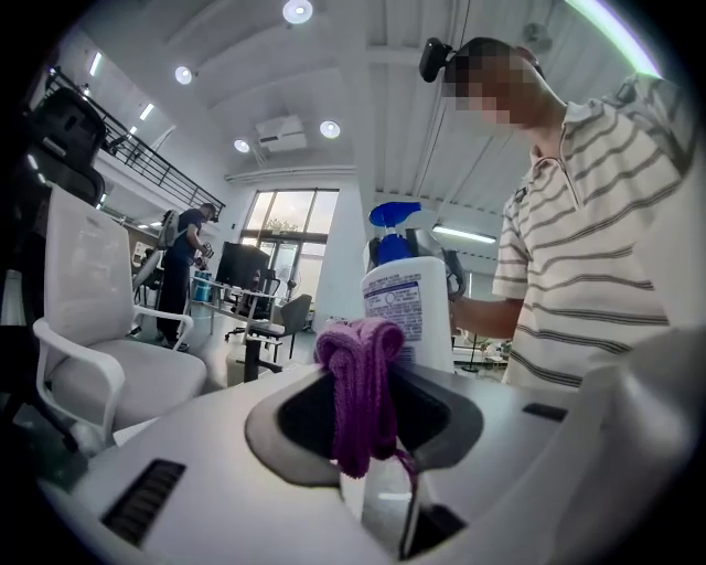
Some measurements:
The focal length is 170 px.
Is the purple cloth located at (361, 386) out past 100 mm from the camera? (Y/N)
N.
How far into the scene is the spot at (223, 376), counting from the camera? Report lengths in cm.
110.2 cm.
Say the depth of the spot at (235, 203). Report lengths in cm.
496.5 cm.
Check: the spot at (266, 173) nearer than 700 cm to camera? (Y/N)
Y.
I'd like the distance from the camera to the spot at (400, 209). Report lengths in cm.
14.4 cm.
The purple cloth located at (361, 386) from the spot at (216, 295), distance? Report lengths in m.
2.466 m.
